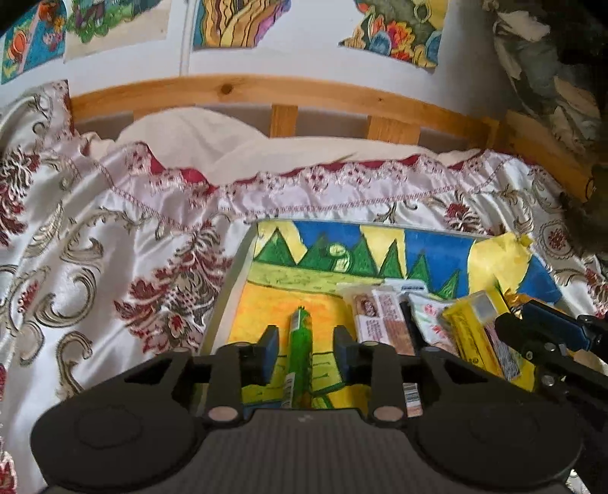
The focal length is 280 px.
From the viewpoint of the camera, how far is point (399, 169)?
0.443 meters

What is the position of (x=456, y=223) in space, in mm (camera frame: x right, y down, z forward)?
(236, -63, 395)

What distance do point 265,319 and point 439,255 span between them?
0.219 meters

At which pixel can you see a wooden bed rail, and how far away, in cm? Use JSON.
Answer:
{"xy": [304, 95], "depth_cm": 44.8}

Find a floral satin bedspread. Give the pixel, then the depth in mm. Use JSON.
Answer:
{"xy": [114, 266], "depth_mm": 248}

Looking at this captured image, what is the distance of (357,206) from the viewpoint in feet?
1.356

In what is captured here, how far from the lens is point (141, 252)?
0.303m

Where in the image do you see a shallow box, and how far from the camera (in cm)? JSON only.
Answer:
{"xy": [342, 243], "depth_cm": 31.8}

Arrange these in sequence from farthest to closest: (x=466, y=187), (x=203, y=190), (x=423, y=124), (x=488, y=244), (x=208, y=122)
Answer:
(x=423, y=124), (x=466, y=187), (x=208, y=122), (x=203, y=190), (x=488, y=244)

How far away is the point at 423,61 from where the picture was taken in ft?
1.559

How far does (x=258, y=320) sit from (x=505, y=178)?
486mm

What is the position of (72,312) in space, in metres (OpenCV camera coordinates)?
(-0.194, 0.040, 0.171)

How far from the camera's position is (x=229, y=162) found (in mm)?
416

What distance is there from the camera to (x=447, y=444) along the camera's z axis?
4.5 centimetres

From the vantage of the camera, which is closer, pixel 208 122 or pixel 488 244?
pixel 488 244

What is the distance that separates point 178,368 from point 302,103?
1.638 feet

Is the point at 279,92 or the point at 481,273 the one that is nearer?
the point at 481,273

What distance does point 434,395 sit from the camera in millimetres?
70

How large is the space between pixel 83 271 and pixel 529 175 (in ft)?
2.191

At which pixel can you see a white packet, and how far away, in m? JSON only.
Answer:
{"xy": [429, 315], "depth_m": 0.225}

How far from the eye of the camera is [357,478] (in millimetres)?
41

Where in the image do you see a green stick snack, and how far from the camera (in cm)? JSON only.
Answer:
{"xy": [300, 350], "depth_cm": 19.0}
